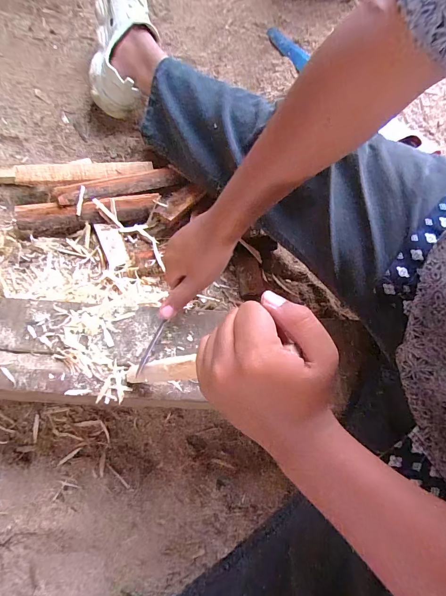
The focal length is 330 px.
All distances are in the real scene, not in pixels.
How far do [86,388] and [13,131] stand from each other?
1.886 feet

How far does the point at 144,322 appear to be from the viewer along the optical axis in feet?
1.43

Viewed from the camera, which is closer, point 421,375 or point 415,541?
point 415,541

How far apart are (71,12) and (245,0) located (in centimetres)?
41.0

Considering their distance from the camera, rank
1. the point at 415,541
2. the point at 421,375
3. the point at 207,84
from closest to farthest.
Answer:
the point at 415,541, the point at 421,375, the point at 207,84

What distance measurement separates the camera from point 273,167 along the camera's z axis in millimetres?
317

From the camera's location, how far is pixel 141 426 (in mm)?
508

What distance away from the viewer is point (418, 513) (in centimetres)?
22.8

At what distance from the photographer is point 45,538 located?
1.547 feet

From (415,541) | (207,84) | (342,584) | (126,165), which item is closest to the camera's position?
(415,541)

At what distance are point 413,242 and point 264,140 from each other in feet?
0.64

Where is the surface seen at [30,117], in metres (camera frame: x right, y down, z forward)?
(-0.390, -0.366, 0.678)

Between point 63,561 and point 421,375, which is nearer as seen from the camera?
point 421,375

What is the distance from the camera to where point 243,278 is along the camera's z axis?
57.1 cm

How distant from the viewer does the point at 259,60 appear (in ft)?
2.48

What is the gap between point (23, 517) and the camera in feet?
1.55

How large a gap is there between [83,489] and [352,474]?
422 mm

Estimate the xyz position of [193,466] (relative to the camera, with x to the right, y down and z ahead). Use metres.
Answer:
(-0.046, 0.260, 0.517)

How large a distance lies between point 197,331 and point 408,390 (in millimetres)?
244

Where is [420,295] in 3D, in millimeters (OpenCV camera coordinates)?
(200, -2, 338)

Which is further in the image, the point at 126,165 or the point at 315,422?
the point at 126,165

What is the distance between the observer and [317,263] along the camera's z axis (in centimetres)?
43.7

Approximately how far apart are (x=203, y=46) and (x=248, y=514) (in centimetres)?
93.7
